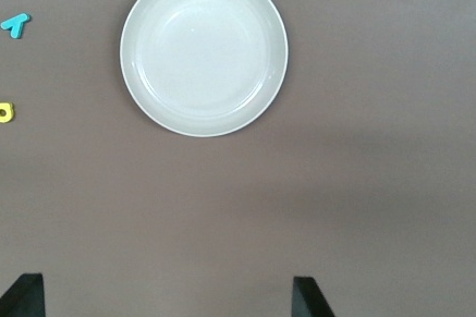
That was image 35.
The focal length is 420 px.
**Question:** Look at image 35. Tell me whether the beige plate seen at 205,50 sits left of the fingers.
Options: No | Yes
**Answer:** No

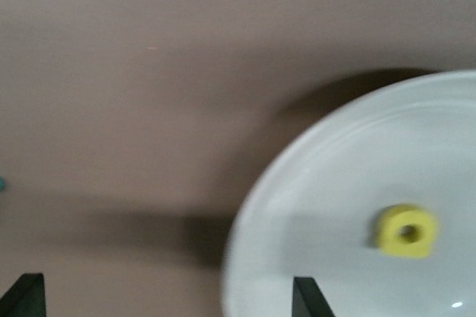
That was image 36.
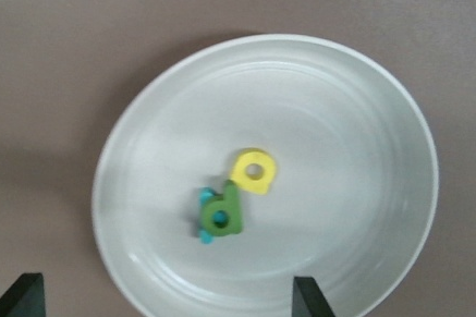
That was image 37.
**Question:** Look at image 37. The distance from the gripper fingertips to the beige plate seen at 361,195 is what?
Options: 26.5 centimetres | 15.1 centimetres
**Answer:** 15.1 centimetres

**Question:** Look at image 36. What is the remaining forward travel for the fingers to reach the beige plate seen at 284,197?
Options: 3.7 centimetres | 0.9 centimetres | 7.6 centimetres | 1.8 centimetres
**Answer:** 3.7 centimetres

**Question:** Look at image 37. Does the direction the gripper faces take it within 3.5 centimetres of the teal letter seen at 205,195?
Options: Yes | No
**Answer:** Yes

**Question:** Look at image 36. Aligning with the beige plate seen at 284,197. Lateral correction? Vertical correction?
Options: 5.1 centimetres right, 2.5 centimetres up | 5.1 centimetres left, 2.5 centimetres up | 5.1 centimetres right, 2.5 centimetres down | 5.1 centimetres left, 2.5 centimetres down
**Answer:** 5.1 centimetres right, 2.5 centimetres up

